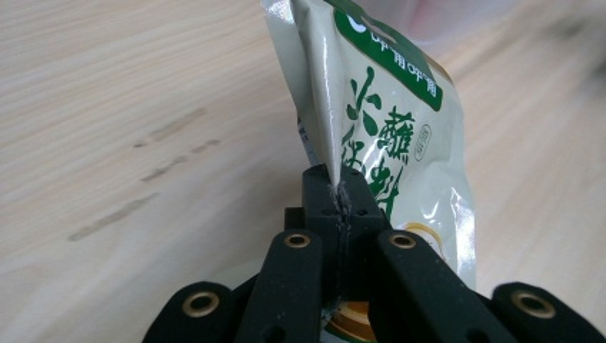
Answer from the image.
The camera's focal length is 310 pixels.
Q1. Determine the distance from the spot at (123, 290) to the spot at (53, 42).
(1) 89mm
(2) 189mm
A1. (2) 189mm

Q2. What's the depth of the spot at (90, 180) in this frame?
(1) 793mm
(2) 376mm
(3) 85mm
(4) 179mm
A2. (4) 179mm

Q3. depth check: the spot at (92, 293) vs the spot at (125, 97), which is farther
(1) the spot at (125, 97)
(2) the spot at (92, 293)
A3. (1) the spot at (125, 97)

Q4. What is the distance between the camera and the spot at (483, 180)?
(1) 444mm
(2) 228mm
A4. (2) 228mm

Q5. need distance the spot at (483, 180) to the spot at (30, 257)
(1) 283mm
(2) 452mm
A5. (1) 283mm

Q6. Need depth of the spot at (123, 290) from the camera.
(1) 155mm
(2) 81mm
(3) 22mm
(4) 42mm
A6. (1) 155mm

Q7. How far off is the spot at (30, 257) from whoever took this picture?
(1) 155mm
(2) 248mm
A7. (1) 155mm

